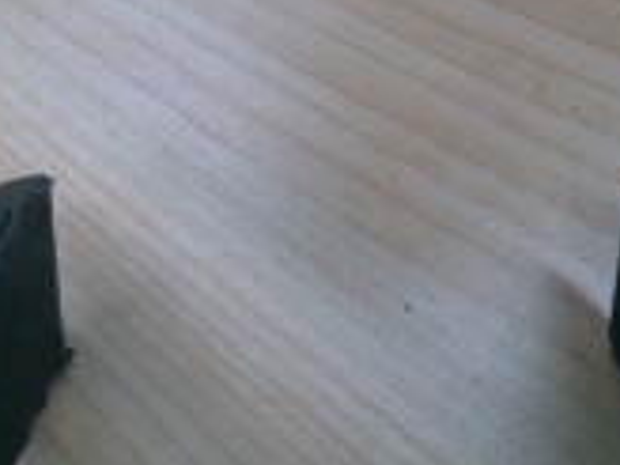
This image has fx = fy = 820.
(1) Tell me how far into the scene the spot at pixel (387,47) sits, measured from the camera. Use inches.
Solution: Approximately 5 inches
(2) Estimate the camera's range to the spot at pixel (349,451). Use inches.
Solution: Approximately 4 inches
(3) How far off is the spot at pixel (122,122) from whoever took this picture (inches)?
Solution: Approximately 5 inches
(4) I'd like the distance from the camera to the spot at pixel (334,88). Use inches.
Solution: Approximately 5 inches
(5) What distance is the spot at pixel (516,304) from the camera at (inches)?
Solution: Approximately 4 inches
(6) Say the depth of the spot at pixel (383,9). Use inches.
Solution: Approximately 5 inches
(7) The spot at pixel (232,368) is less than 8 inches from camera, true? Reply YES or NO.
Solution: YES
